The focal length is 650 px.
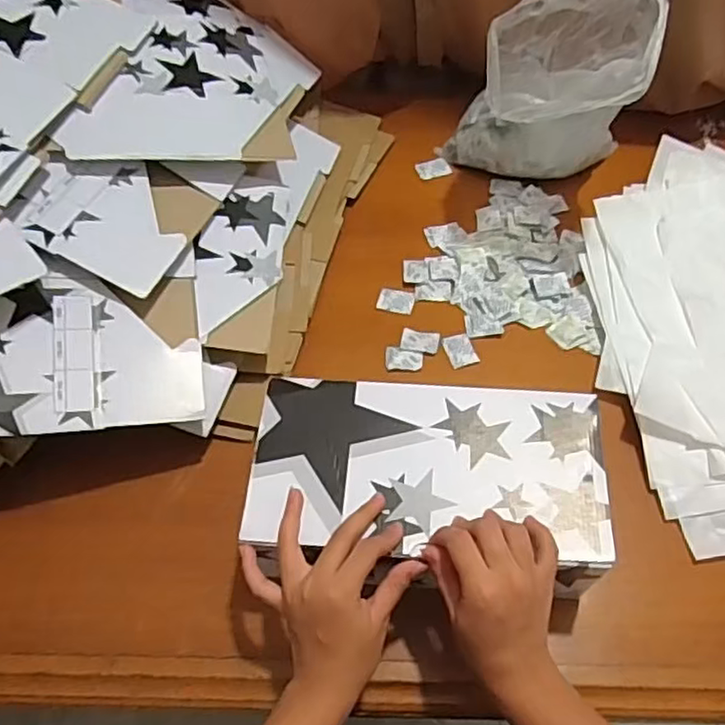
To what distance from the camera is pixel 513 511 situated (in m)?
0.484

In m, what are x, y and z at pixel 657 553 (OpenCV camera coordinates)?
(0.265, 0.171, 0.558)

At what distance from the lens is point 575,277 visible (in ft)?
2.355

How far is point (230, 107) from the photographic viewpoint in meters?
0.697

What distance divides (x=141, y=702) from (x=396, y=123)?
73.4 cm

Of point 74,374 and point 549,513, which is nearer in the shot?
point 549,513

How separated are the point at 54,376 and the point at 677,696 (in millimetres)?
582

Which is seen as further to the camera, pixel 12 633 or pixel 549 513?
pixel 12 633

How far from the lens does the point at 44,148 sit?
604 mm

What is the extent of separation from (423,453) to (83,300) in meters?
0.338

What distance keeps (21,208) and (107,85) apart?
156mm

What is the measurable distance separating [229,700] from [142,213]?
1.456 feet

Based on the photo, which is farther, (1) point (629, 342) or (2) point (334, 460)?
(1) point (629, 342)

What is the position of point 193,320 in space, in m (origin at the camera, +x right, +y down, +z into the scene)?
(-0.159, -0.039, 0.626)

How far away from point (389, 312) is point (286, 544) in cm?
32.2

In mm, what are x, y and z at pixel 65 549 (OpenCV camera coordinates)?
(-271, 172, 600)

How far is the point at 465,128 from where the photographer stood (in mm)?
815

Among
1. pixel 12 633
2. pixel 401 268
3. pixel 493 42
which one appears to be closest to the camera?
pixel 12 633

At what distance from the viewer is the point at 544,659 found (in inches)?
16.51

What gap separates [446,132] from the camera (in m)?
0.894

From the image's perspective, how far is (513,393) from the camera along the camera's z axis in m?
0.539

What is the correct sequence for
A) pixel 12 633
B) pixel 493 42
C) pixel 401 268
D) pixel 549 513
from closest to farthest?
pixel 549 513 → pixel 12 633 → pixel 493 42 → pixel 401 268

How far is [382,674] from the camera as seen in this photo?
0.520 metres
